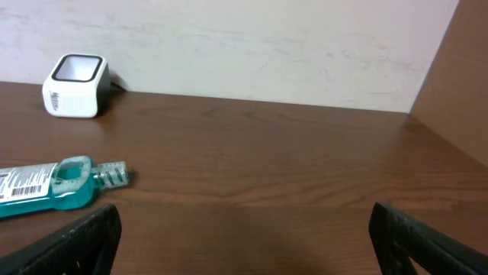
Q1. What's the fingertip-to-target distance if the target is the bottle? Use centimetres. Roughly is fine. Spell it out.
A1. twenty-seven centimetres

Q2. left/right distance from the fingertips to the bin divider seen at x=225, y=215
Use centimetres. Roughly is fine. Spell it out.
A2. not found

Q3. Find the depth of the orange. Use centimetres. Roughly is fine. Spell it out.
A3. not found

